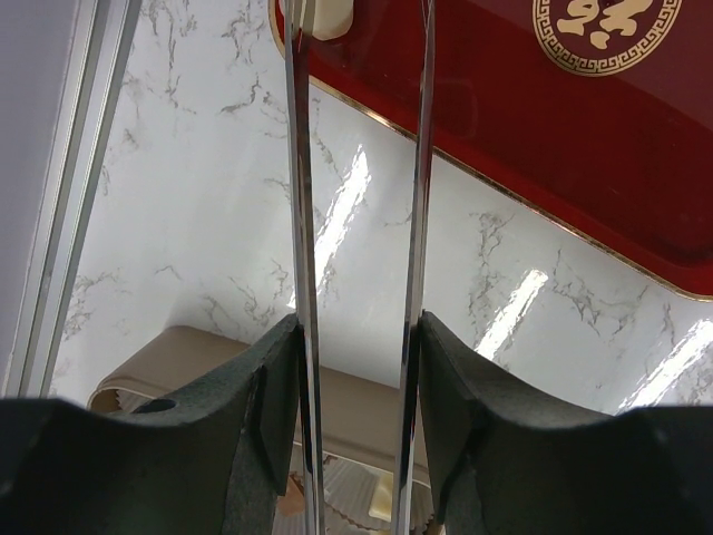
1. If I'm looking through this camera, how far away is the point at (211, 21)?
Estimated at 19.9 cm.
2. depth of the point at (321, 74)
The depth is 18.5 cm.
3. Compute the depth of the point at (641, 22) in camera coordinates.
Close to 17.2 cm.
4. In terms of distance to the camera, which is greater: the point at (256, 247) or the point at (496, 51)?
The more distant is the point at (256, 247).
5. So how far away from us is the point at (245, 295) in this picture?
Looks like 24.4 cm.
6. Where along the depth axis is the point at (56, 110), counting from the camera?
Estimated at 23.9 cm.
7. For the log: distance between the point at (641, 22) and the point at (496, 51)?
About 5.6 cm apart.
